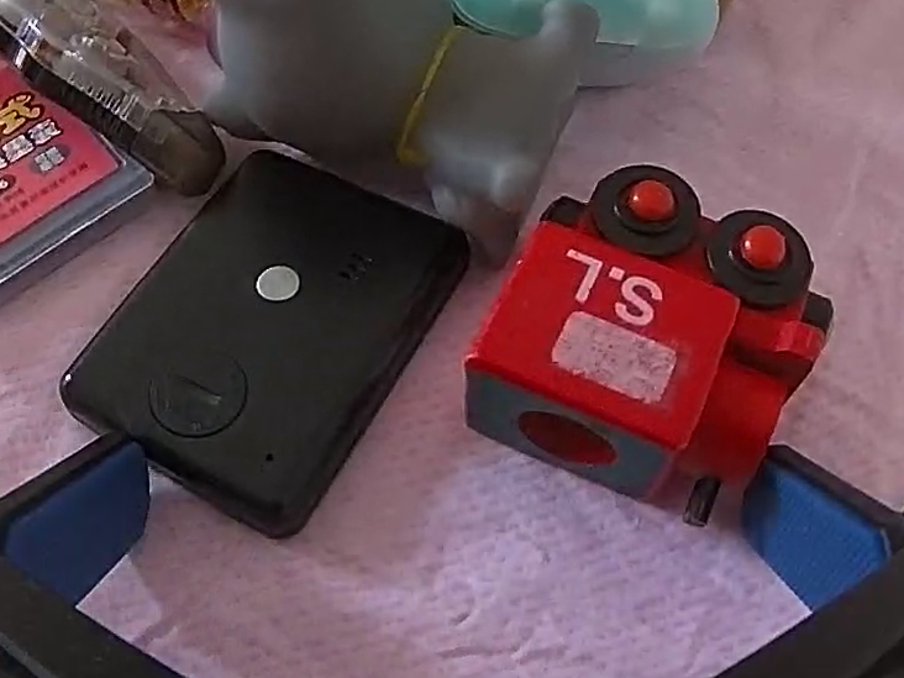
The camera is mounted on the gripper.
### In camera-relative terms, what left/right, up/down and forward/back movement carries the red toy train near [641, 353] to the position of the grey animal toy near [394, 57]?
A. 1.5 inches left, 1.9 inches up, 0.8 inches forward B. 1.5 inches right, 1.9 inches down, 0.8 inches forward C. 1.5 inches right, 1.9 inches up, 0.8 inches forward D. 1.5 inches left, 1.9 inches down, 0.8 inches forward
A

### With the gripper fingers opening to 1 inch, is the red toy train too wide to fit between them?
A. Yes B. No
A

